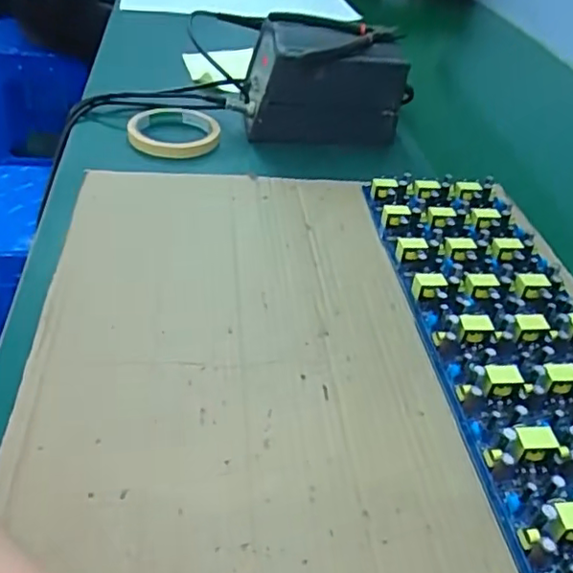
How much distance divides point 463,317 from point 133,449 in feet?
0.773

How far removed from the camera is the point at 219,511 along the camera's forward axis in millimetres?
314

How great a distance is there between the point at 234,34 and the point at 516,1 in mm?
752

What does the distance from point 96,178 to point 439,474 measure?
0.396m

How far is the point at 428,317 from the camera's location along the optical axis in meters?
0.441

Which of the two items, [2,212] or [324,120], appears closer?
[324,120]

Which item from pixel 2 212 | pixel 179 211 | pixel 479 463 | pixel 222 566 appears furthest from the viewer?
pixel 2 212

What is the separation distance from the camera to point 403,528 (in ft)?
1.039

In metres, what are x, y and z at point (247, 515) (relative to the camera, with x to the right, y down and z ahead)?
(-0.020, 0.119, 0.312)

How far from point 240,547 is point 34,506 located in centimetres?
10.7

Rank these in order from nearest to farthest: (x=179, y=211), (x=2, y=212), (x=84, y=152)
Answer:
(x=179, y=211) → (x=84, y=152) → (x=2, y=212)

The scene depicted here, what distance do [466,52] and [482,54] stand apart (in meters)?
0.063

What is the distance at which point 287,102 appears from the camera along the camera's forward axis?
61.6 centimetres

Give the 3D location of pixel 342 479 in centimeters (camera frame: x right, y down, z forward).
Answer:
(3.1, 10.8, 33.7)

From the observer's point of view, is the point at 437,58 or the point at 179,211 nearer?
the point at 179,211

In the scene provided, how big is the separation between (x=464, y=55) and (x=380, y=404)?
3.788 feet

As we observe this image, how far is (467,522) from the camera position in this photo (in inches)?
12.63

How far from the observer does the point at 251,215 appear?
534mm

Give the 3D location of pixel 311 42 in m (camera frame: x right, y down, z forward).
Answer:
(0.025, -0.242, 0.599)

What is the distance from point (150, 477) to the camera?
1.072 ft

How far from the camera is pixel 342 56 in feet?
1.943

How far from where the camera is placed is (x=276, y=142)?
64.8 cm

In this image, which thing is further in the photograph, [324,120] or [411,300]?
[324,120]
